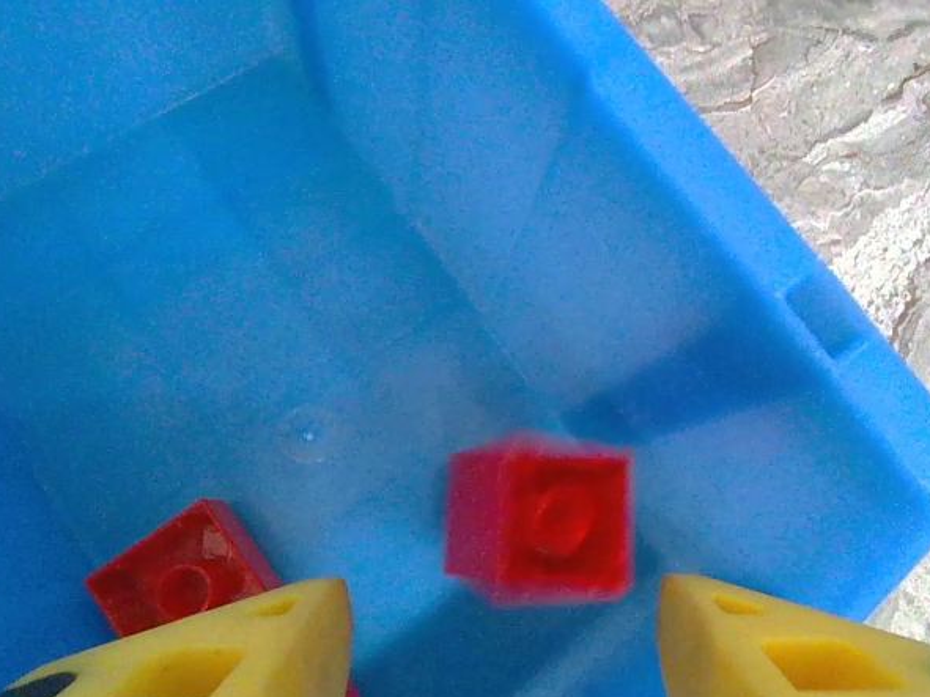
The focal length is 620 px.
1. How much lateral travel brings the tool tip in line with the square red lego at [199, 562]? Roughly is fine.
Left 7 centimetres.
2. How far forward until the jaws are level with the square red lego at [199, 562]? Roughly is fine.
5 centimetres.
